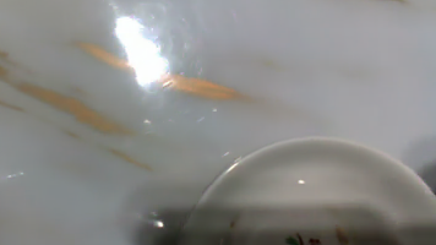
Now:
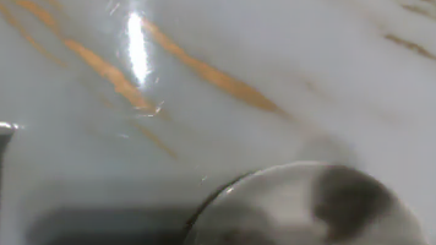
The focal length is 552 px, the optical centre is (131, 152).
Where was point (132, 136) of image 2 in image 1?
[106, 160]
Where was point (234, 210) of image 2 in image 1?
[222, 205]
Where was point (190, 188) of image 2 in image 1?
[176, 196]
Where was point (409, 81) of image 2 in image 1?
[374, 30]
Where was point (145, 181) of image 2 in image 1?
[130, 201]
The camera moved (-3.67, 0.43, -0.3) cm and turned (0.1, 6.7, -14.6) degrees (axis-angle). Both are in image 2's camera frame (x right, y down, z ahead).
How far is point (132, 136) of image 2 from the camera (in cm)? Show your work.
In image 1: (106, 160)
Lens distortion: small
Corrected for the turn = (106, 160) rotated by (-0.1, -6.7, 14.6) degrees = (40, 146)
Shift in x = 40 - 132 = -92 px
Pixels from centre = 40 - 131 = -91 px
Depth = (focal length × move right - pixels from centre × move ahead) / shift = (552 × (-3.67) - (-91) × (-0.3)) / (-92) = (-2025.84 - 27.3) / (-92) = -2053.14 / (-92) = 22.3 cm
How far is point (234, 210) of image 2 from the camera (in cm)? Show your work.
In image 1: (222, 205)
Lens distortion: small
Corrected for the turn = (222, 205) rotated by (-0.1, -6.7, 14.6) degrees = (141, 218)
Shift in x = 141 - 234 = -93 px
Pixels from centre = 141 - 131 = 10 px
Depth = (focal length × move right - pixels from centre × move ahead) / shift = (552 × (-3.67) - 10 × (-0.3)) / (-93) = (-2025.84 - (-3)) / (-93) = -2022.84 / (-93) = 21.8 cm
